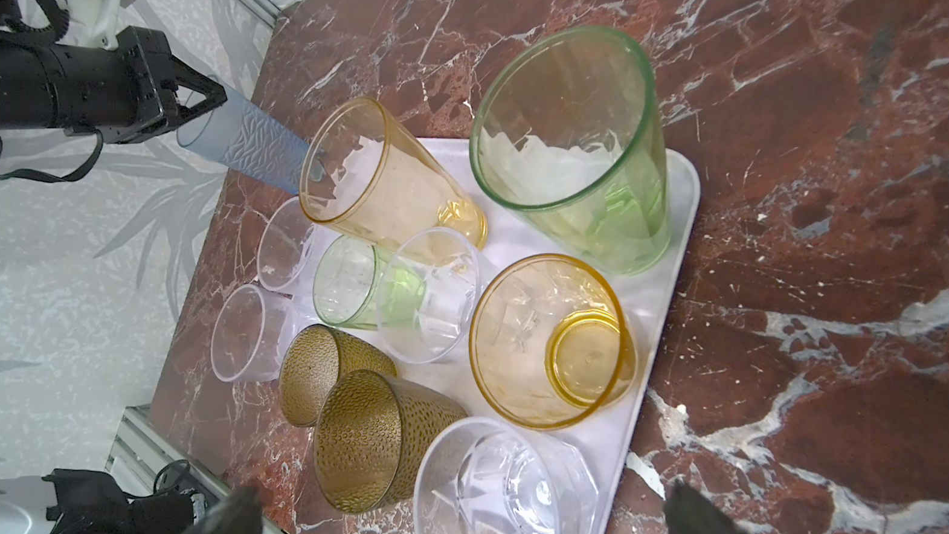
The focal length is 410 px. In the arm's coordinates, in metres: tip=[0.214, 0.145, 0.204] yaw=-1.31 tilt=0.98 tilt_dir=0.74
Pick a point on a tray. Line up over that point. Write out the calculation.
Tray: at (601, 437)
Spot straight below the gripper: (646, 467)
Gap right in the image ≈ -0.024 m
Gap up in the image ≈ 0.016 m
Image right, in the arm's axes = (cos(yaw), sin(yaw)) = (cos(-1.31), sin(-1.31)) = (0.258, -0.966)
Image up, in the arm's axes = (-sin(yaw), cos(yaw)) = (0.966, 0.258)
Move = gap right * image right + gap up * image up = -0.024 * (0.258, -0.966) + 0.016 * (0.966, 0.258) = (0.009, 0.027) m
Goal = tip + move = (0.214, 0.145) + (0.009, 0.027) = (0.223, 0.172) m
Length of the move = sqrt(0.009^2 + 0.027^2) = 0.028 m
Lined up before the move (within 0.02 m)? 0.028 >= 0.02, so no
